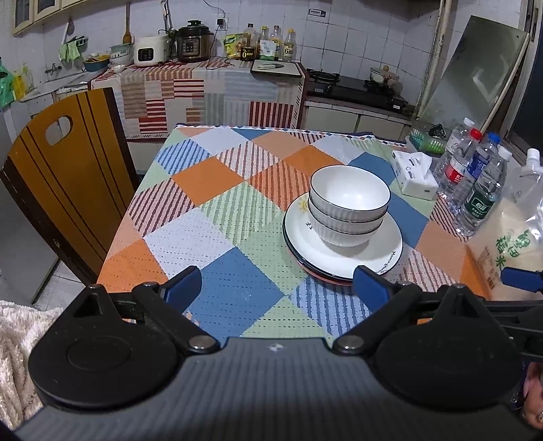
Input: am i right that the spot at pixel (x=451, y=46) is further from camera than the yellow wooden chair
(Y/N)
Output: Y
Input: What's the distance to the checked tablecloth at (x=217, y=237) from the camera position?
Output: I'd say 416 millimetres.
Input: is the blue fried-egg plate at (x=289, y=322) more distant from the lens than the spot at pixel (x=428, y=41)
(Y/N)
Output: I don't see a blue fried-egg plate.
